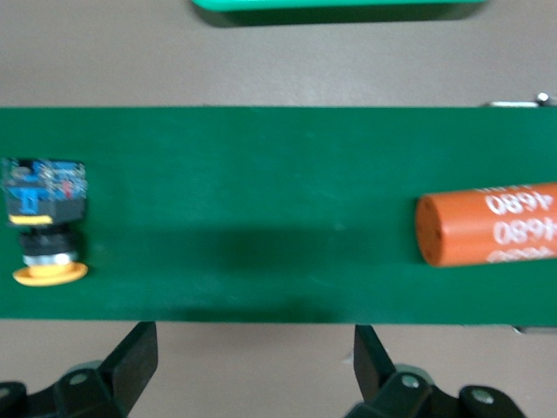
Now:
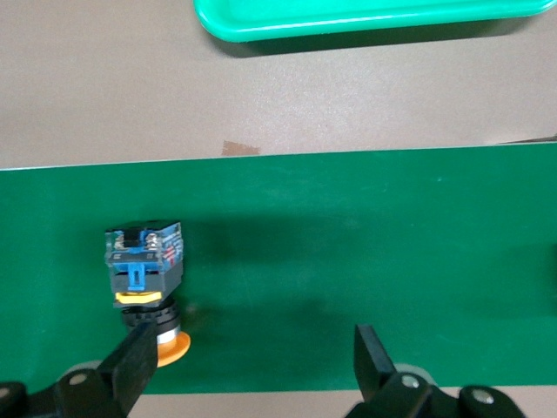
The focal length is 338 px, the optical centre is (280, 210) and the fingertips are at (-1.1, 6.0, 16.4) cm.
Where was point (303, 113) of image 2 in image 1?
[275, 81]
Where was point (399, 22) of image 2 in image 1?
[364, 0]
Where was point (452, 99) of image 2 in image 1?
[410, 75]
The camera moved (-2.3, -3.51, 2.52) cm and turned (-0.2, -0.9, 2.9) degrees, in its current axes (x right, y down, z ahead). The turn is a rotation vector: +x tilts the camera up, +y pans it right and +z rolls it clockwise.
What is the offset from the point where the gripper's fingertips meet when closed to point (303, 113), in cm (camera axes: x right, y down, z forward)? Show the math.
In image 1: (275, 81)
Lens distortion: small
Without the rotation = (275, 81) rotated by (0.2, 0.9, -2.9) degrees = (274, 80)
Disparity in y = 80 - 113 = -33 px
Pixels from centre = 80 - 210 = -130 px
Depth = (focal length * move down - pixels from centre * move ahead) / disparity = (338 * (-3.51) - (-130) * 2.52) / (-33) = (-1186.38 - (-327.6)) / (-33) = -858.78 / (-33) = 26.0 cm
Right of the camera = (x - centre x) * depth / focal length = (303 - 280) * 26.0 / 338 = 1.8 cm
Down from the camera = (y - centre y) * depth / focal length = (113 - 210) * 26.0 / 338 = -7.5 cm
From the fingertips = (right, down, depth) - fingertips = (1.8, -7.5, 26.0) - (-1.1, 6.0, 16.4) = (2.9, -13.5, 9.6) cm
Is that point where the fingertips would close? no
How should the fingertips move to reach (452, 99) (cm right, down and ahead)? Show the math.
In image 1: (410, 75)
Lens distortion: small
Without the rotation = (410, 75) rotated by (0.2, 0.9, -2.9) degrees = (409, 66)
Disparity in x = 409 - 452 = -43 px
Pixels from centre = 409 - 280 = 129 px
Depth = (focal length * move right - pixels from centre * move ahead) / disparity = (338 * (-2.3) - 129 * 2.52) / (-43) = (-777.4 - 325.08) / (-43) = -1102.48 / (-43) = 25.6 cm
Right of the camera = (x - centre x) * depth / focal length = (452 - 280) * 25.6 / 338 = 13.0 cm
Down from the camera = (y - centre y) * depth / focal length = (99 - 210) * 25.6 / 338 = -8.4 cm
From the fingertips = (right, down, depth) - fingertips = (13.0, -8.4, 25.6) - (-1.1, 6.0, 16.4) = (14.1, -14.4, 9.2) cm
Is that point where the fingertips would close? no
